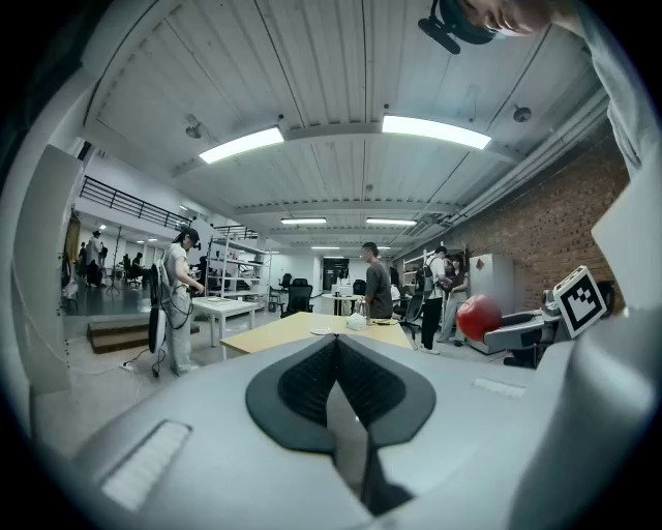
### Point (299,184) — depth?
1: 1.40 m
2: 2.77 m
2

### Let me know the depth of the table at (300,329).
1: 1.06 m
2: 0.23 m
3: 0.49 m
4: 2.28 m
1

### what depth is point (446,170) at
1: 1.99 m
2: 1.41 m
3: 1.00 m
1

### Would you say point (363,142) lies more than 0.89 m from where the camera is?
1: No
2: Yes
2

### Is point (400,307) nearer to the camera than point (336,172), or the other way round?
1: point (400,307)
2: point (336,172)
2

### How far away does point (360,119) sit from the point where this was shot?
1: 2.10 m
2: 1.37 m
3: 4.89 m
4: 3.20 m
2

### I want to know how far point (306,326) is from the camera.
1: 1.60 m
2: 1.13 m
2

